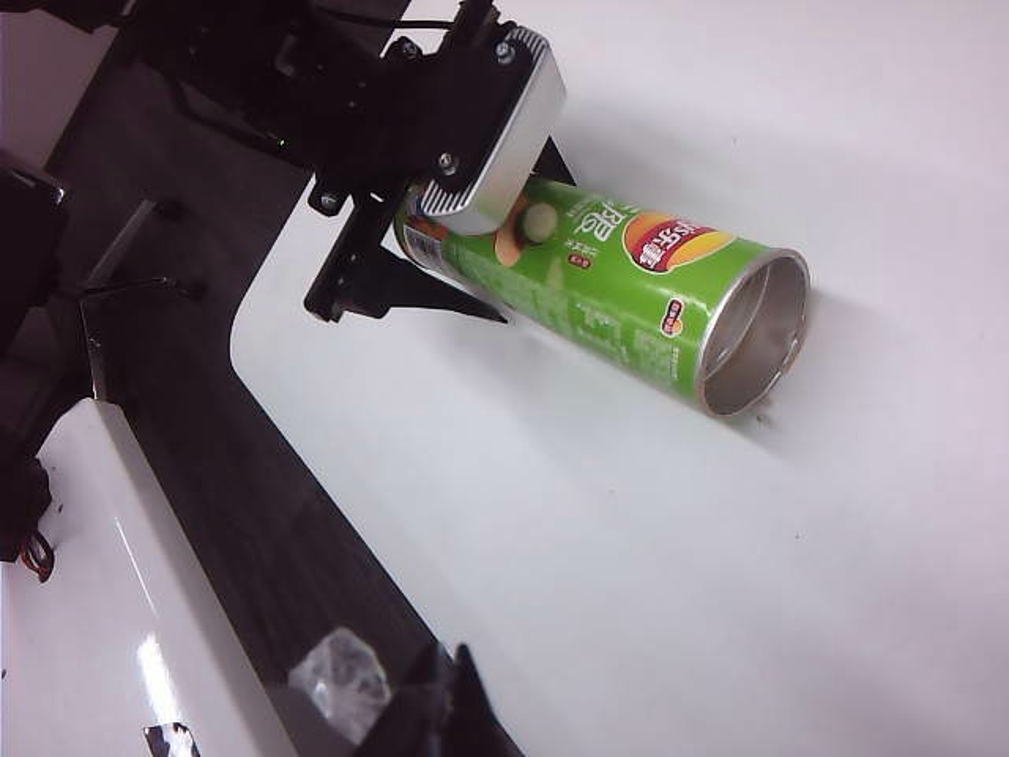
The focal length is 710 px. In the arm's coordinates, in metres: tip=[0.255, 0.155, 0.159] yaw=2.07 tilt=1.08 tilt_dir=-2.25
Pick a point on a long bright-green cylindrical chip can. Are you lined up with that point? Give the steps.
Long bright-green cylindrical chip can: at (607, 283)
Where the gripper would land if lowered straight down: (841, 681)
Offset right in the image ≈ -0.045 m
Offset up in the image ≈ 0.139 m
Image right, in the arm's axes = (cos(yaw), sin(yaw)) = (cos(2.07), sin(2.07)) = (-0.479, 0.878)
Image up, in the arm's axes = (-sin(yaw), cos(yaw)) = (-0.878, -0.479)
Move = offset right × image right + offset up × image up = -0.045 × (-0.479, 0.878) + 0.139 × (-0.878, -0.479) = (-0.100, -0.106) m
Goal = tip + move = (0.255, 0.155) + (-0.100, -0.106) = (0.155, 0.049) m
Distance to move = √((-0.100)² + (-0.106)²) = 0.146 m
Lined up (within 0.02 m)? 0.146 ≥ 0.02, so no
